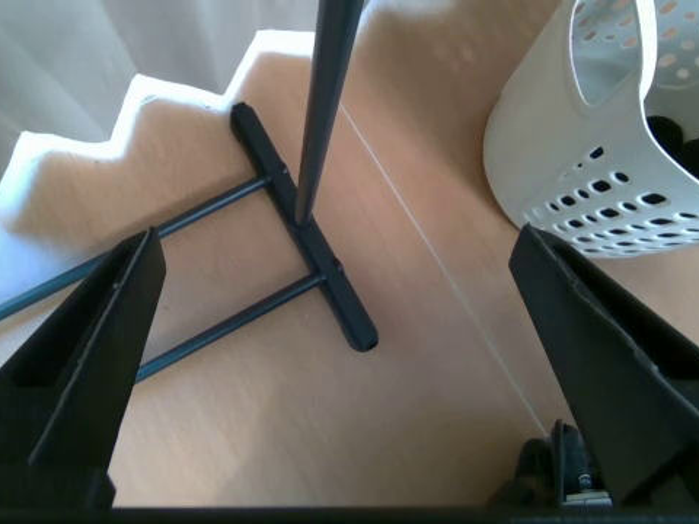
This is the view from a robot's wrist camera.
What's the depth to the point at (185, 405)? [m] 0.624 m or so.
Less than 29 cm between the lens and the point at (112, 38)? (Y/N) N.
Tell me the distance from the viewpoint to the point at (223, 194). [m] 0.670 m from the camera.
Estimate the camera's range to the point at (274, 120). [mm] It's 721 mm away.
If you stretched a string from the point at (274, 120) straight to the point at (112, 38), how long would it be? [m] They're about 0.245 m apart.
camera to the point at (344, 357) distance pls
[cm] Depth: 66.9 cm.
